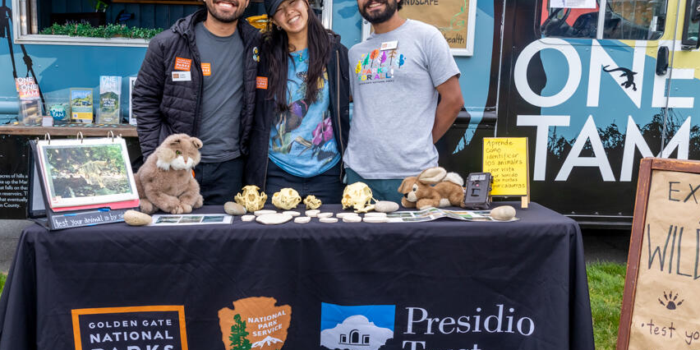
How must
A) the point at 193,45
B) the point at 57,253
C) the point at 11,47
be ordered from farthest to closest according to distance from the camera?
the point at 11,47, the point at 193,45, the point at 57,253

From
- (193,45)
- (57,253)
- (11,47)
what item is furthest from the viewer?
(11,47)

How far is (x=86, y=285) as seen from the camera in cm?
206

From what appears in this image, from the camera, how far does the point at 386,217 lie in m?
2.25

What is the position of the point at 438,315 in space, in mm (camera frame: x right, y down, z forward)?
(332, 531, 2232)

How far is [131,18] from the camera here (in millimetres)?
6064

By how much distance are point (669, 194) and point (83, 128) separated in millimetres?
3043

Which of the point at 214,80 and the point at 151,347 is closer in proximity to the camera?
the point at 151,347

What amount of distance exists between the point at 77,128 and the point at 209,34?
130 cm

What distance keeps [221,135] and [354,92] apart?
0.64 metres

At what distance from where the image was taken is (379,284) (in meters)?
2.19

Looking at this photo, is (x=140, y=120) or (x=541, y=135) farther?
(x=541, y=135)

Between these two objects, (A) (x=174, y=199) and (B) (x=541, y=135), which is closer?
(A) (x=174, y=199)

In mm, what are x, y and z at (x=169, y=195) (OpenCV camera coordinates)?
(-695, 77, 2258)

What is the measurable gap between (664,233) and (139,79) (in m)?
2.20

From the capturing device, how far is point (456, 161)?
3891 mm

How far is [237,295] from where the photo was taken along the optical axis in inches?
84.0

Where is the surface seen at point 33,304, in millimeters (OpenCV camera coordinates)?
(-1123, 458, 2075)

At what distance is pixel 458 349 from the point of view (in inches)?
88.5

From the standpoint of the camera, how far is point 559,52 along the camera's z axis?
377 cm

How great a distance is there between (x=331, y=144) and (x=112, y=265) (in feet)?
3.52

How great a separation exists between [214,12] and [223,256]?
1106 mm

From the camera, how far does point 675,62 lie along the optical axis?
3.81 m
